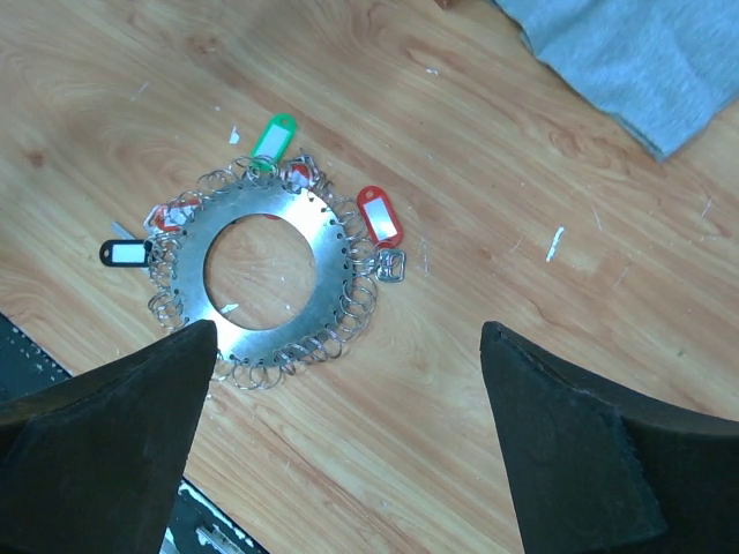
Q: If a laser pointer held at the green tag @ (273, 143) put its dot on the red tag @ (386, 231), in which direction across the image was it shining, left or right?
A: right
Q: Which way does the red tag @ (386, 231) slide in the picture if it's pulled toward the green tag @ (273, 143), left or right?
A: left
